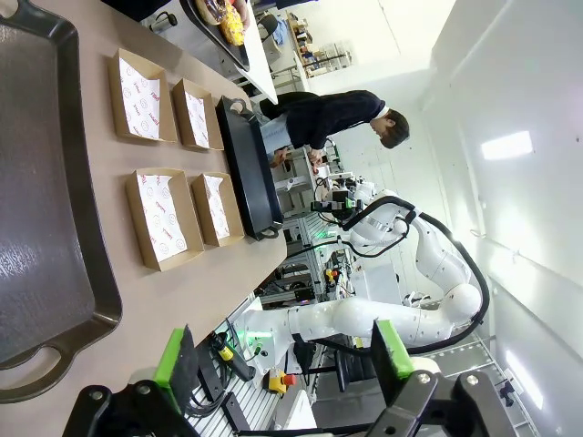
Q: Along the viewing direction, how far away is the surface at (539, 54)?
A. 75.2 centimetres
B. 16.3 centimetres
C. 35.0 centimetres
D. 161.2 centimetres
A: D
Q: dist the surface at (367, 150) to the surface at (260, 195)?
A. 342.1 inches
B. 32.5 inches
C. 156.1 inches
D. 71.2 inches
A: C
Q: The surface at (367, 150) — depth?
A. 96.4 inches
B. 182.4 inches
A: B
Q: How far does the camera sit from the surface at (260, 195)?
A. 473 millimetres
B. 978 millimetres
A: B
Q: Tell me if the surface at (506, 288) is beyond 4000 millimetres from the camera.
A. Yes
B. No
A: B
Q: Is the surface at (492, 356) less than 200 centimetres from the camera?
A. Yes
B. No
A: B
